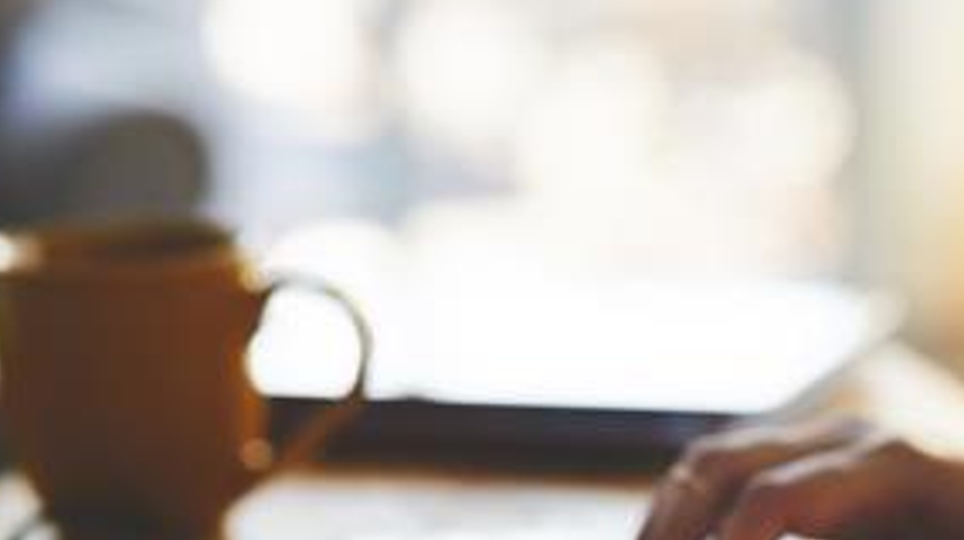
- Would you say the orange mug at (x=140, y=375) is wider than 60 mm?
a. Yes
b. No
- a
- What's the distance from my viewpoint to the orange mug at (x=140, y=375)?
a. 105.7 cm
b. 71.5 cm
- a
